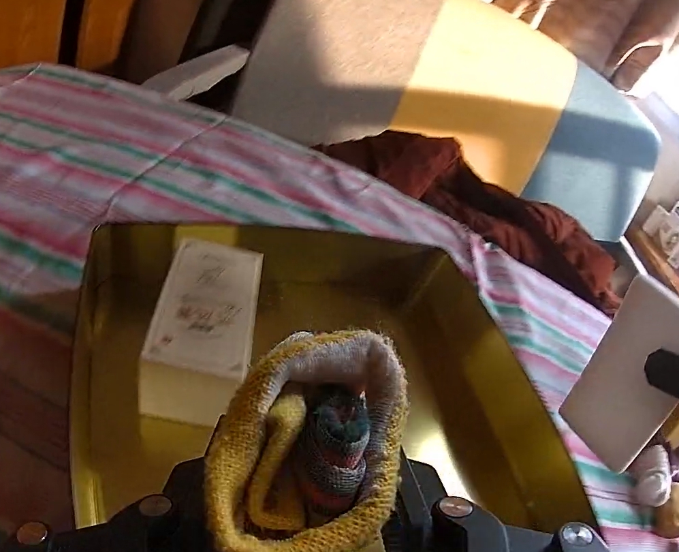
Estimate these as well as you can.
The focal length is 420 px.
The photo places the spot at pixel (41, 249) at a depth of 25.5 centimeters.
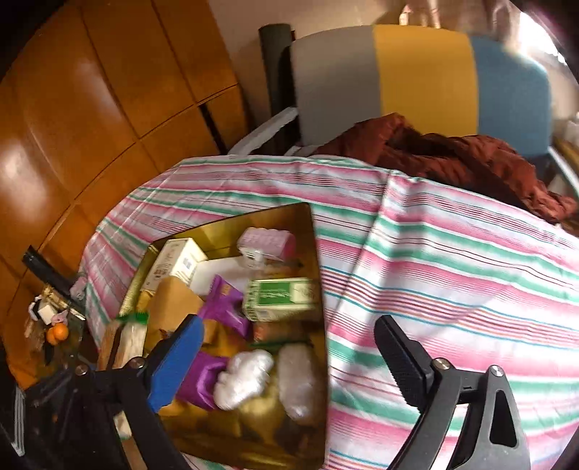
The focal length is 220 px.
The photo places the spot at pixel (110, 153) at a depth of 60.6 centimeters.
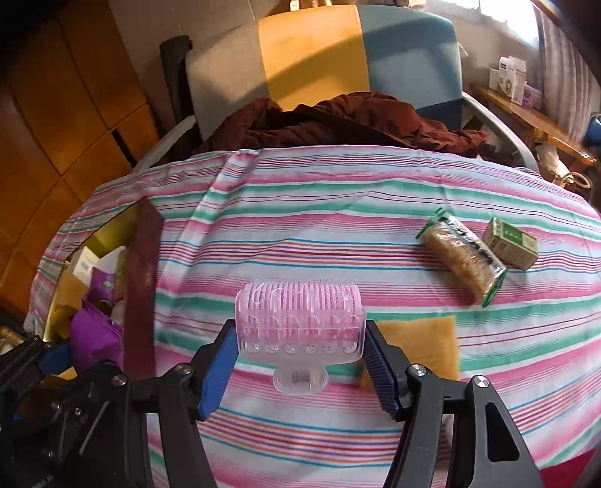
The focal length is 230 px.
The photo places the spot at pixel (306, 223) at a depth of 25.7 centimeters.
